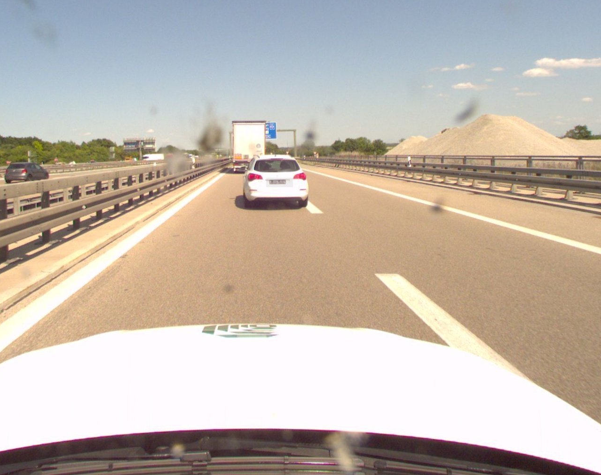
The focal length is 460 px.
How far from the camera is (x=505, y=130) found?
79.5 meters

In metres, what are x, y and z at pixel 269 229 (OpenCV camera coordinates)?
(-0.65, -0.17, 9.21)

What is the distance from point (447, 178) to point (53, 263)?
18.9 meters

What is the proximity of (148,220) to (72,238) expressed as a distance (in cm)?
266

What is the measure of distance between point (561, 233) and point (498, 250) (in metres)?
2.23

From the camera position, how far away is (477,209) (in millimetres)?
12598

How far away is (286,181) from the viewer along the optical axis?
11.5 metres

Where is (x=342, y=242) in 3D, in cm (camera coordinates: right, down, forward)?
(65, 6, 798)

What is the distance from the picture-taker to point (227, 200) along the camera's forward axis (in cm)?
1471

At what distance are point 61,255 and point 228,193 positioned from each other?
11474 mm

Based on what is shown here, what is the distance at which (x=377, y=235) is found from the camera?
8.71m

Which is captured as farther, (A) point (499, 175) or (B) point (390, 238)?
(A) point (499, 175)

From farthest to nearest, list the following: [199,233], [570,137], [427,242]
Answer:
[570,137], [199,233], [427,242]

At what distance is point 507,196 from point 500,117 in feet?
247

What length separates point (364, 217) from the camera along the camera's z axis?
35.6 ft

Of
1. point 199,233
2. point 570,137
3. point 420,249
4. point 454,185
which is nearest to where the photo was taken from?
point 420,249

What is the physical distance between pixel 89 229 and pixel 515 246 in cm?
746

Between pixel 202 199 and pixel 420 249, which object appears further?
pixel 202 199

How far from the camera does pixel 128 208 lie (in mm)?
11759

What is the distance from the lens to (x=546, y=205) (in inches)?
523

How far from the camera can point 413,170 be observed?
24.9 m

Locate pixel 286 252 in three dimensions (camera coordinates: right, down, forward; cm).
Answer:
(-25, 21, 715)

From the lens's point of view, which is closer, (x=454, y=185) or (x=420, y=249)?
(x=420, y=249)
